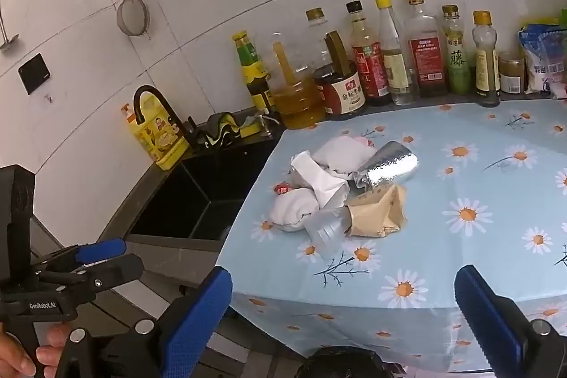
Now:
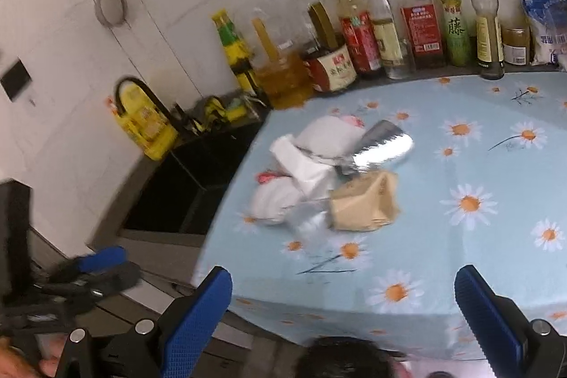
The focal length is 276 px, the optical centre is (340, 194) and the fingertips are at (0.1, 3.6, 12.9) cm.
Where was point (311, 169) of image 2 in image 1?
[328, 181]
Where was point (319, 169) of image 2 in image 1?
[335, 182]
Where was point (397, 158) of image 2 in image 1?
[405, 174]
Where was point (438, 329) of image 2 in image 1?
[440, 327]
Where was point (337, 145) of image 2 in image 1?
[351, 161]
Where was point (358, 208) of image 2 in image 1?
[371, 216]
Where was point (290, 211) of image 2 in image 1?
[308, 218]
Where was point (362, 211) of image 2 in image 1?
[375, 218]
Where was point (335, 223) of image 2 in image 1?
[351, 228]
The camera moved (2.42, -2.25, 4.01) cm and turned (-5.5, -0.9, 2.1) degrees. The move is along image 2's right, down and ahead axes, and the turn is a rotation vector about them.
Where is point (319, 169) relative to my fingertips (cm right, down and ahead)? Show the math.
Same point in image 1: (335, 182)
Lens distortion: small
Corrected for the turn = (335, 182) rotated by (5.5, 0.9, -2.1) degrees = (338, 155)
Disparity in x = 338 − 319 = 19 px
Pixels from centre = 338 − 340 = -2 px
Depth = (focal length × move right − pixels from centre × move ahead) ÷ disparity = (276 × 2.42 − (-2) × 4.01) ÷ 19 = (667.92 − (-8.02)) ÷ 19 = 675.94 ÷ 19 = 35.6 cm
Right of the camera = (x − centre x) × depth ÷ focal length = (319 − 340) × 35.6 ÷ 276 = -2.7 cm
Down from the camera = (y − centre y) × depth ÷ focal length = (169 − 194) × 35.6 ÷ 276 = -3.2 cm
From the fingertips = (right, down, depth) − fingertips = (-2.7, -3.2, 35.6) − (0.1, 3.6, 12.9) = (-2.8, -6.8, 22.7) cm
Would closing now pinch that exact spot? no
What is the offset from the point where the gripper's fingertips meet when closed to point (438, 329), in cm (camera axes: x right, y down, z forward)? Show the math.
Same point in image 1: (440, 327)
Lens distortion: significant, but it mostly cancels in the depth
Corrected for the turn = (440, 327) rotated by (5.5, 0.9, -2.1) degrees = (445, 293)
Disparity in y = 293 − 329 = -36 px
Pixels from centre = 293 − 194 = 99 px
Depth = (focal length × move down − pixels from centre × move ahead) ÷ disparity = (276 × (-2.25) − 99 × 4.01) ÷ (-36) = (-621 − 396.99) ÷ (-36) = -1017.99 ÷ (-36) = 28.3 cm
Right of the camera ≈ 11.6 cm
Down from the camera ≈ 16.0 cm
From the fingertips = (right, down, depth) − fingertips = (11.6, 16.0, 28.3) − (0.1, 3.6, 12.9) = (11.5, 12.4, 15.4) cm
Would closing now pinch that exact spot? no
